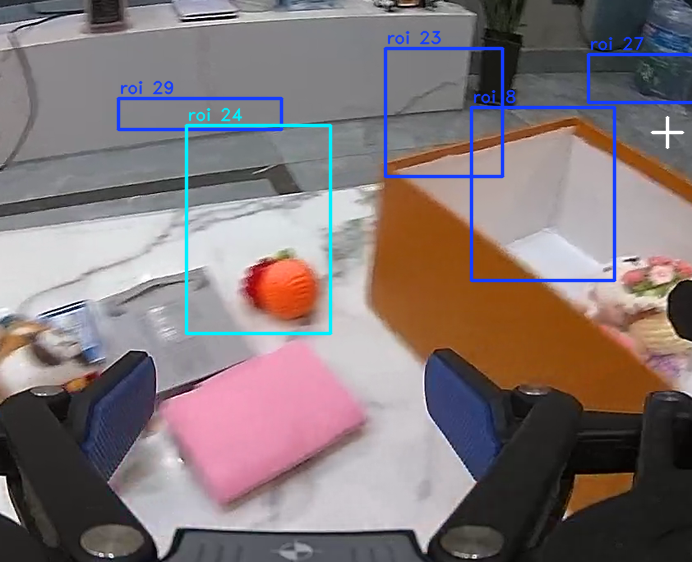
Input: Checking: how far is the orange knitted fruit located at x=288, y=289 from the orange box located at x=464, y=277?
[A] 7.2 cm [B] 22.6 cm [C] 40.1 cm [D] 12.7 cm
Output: D
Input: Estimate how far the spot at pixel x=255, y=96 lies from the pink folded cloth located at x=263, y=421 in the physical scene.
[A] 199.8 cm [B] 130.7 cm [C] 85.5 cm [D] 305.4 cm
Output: B
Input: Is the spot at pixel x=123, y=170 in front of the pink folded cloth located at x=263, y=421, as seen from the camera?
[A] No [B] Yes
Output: A
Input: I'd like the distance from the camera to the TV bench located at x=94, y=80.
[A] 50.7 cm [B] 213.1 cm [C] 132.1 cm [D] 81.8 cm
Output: C
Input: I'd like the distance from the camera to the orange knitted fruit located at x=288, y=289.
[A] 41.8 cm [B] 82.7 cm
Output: A
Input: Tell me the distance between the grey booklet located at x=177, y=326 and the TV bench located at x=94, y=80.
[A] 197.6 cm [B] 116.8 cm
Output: B
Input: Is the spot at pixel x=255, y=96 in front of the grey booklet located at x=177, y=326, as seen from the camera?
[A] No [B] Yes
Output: A
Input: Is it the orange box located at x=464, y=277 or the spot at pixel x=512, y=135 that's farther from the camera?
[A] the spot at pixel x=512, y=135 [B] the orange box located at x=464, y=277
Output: A
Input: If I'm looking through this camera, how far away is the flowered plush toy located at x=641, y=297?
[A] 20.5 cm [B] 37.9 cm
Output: B
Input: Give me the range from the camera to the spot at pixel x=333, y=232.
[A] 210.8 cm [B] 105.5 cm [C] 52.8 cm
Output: C
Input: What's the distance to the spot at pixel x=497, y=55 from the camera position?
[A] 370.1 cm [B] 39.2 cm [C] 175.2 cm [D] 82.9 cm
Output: C
